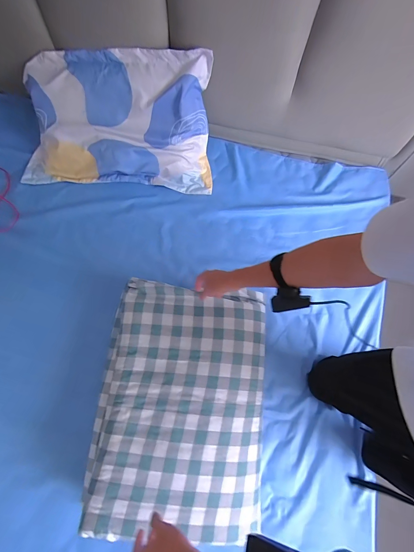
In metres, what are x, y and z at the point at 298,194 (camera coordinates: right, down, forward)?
(0.340, -0.301, 1.004)

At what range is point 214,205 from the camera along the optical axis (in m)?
0.986

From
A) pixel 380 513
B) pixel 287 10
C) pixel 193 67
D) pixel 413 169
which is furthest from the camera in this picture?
pixel 413 169

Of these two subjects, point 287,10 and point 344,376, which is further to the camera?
point 287,10

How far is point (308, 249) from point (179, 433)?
50.5 cm

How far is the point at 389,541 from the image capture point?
528mm

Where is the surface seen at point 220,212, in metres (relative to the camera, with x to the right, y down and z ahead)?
(0.049, -0.227, 0.977)

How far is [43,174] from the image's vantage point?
1.047m

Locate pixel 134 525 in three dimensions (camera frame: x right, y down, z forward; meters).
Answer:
(-0.155, 0.530, 0.574)

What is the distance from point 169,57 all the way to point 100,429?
1090 mm

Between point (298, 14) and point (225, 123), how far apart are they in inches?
16.32

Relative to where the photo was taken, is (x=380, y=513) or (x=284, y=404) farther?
(x=284, y=404)

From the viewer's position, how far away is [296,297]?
485 millimetres

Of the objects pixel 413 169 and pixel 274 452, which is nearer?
pixel 274 452

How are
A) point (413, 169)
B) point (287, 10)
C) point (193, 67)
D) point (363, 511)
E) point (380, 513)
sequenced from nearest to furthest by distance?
point (380, 513) < point (363, 511) < point (193, 67) < point (287, 10) < point (413, 169)

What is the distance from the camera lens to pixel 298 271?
46.7 centimetres

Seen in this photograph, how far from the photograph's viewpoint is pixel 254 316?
2.478 ft

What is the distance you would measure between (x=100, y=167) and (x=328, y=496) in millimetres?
1248

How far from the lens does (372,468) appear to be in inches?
29.24

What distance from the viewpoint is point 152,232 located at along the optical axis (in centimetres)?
95.7

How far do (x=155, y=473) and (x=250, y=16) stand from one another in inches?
57.90

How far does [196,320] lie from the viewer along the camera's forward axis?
28.94 inches

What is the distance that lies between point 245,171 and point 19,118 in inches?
37.34
